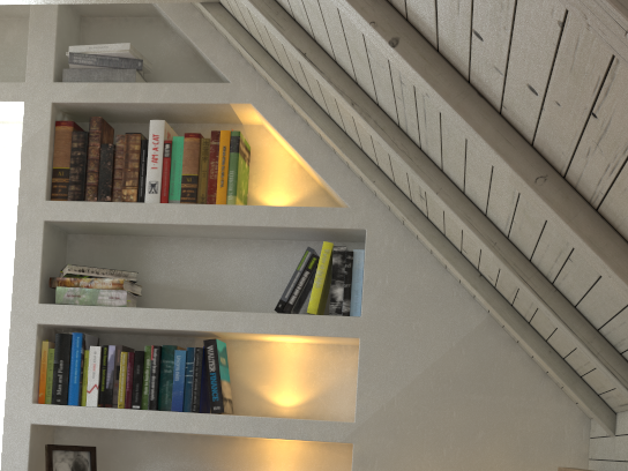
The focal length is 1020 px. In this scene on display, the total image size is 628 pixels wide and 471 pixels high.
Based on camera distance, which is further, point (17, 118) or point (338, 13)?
point (17, 118)

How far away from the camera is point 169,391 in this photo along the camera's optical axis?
10.4ft

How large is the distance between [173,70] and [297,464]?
1386mm

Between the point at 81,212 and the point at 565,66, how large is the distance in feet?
7.87

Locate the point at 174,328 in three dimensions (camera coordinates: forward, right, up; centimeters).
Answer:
(317, -44, -29)

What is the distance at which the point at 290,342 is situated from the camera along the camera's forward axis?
3.32 metres

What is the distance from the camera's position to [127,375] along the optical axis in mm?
3199

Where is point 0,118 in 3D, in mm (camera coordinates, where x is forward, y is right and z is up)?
(3574, -1072, 393)

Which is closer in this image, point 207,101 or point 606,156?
point 606,156

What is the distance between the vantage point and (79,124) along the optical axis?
3572 mm

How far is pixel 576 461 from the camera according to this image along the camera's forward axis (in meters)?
2.92

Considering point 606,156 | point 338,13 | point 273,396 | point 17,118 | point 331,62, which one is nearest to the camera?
point 606,156

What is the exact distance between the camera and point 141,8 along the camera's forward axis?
11.6 ft

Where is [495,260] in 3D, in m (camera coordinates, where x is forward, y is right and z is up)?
(2.03, 0.36, -0.05)

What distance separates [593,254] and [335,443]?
1975 mm

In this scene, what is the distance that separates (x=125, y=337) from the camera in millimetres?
3396

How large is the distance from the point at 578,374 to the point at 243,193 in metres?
1.32

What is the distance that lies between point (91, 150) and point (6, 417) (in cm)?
90

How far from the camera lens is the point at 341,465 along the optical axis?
321cm

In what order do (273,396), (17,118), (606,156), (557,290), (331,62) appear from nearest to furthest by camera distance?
(606,156) → (557,290) → (331,62) → (273,396) → (17,118)

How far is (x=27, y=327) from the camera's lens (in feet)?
10.6

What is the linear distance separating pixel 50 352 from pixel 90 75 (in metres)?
0.90

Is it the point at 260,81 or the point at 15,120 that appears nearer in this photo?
the point at 260,81
